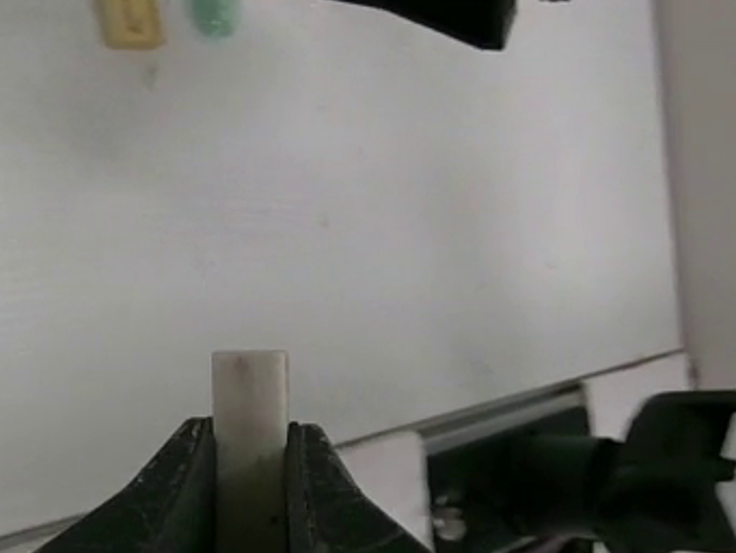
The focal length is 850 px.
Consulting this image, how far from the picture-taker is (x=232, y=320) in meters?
0.391

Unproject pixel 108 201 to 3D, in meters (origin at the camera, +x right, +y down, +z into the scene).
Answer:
(-0.108, -0.031, 0.346)

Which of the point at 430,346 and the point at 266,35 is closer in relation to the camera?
the point at 266,35

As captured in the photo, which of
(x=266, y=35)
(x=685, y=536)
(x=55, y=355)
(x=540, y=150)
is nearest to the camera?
(x=55, y=355)

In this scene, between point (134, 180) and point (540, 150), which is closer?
point (134, 180)

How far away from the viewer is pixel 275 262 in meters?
0.416

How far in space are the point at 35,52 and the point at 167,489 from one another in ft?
0.895

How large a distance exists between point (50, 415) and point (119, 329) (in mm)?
47

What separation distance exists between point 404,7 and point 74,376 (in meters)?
0.188

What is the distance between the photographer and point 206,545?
11.4 centimetres

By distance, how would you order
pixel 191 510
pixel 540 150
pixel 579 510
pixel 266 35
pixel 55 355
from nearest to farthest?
1. pixel 191 510
2. pixel 55 355
3. pixel 266 35
4. pixel 579 510
5. pixel 540 150

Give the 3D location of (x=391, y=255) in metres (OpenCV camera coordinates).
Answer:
(0.012, -0.011, 0.486)

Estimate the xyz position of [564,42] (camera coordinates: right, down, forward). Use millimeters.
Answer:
(144, -174, 664)

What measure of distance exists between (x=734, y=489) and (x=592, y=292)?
0.843ft

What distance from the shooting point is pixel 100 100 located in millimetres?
348

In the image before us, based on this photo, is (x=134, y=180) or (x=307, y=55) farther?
(x=307, y=55)

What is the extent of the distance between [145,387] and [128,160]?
0.317 ft

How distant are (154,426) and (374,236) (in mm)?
177

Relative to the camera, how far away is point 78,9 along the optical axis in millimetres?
344

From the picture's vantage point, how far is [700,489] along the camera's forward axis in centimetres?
43.7

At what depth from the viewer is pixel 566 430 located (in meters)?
0.610

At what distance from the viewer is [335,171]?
456 mm

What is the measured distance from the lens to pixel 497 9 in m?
0.290
